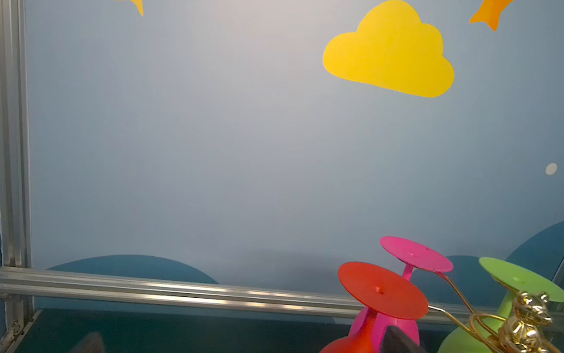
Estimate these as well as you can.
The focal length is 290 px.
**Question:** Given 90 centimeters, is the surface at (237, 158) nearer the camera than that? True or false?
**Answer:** true

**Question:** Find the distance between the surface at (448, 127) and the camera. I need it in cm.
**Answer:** 61.3 centimeters, roughly.

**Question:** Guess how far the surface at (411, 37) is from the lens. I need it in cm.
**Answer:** About 53.9 centimeters.

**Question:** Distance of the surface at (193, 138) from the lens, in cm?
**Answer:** The camera is 49.3 centimeters from the surface at (193, 138).

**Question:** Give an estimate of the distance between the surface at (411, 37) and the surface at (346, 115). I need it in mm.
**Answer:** 160 millimeters

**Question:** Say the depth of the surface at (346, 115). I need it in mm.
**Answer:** Its depth is about 552 millimeters.

